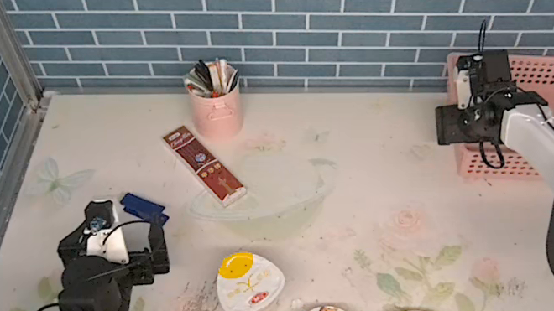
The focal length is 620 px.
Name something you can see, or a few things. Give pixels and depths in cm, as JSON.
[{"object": "white yellow yogurt cup", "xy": [247, 283], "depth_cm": 86.1}, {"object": "blue small eraser", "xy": [133, 204], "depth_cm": 104.0}, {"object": "red pencil box", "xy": [216, 177], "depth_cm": 108.4}, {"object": "pens in cup", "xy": [211, 79], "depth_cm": 111.4}, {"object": "pink pen cup", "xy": [220, 118], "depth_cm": 110.3}]
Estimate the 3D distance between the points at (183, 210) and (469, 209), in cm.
49.6
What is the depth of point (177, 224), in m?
1.037
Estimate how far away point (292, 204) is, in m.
1.062
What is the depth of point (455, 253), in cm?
100.4
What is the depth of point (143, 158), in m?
1.125
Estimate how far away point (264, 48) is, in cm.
119.2
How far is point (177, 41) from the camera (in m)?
1.177
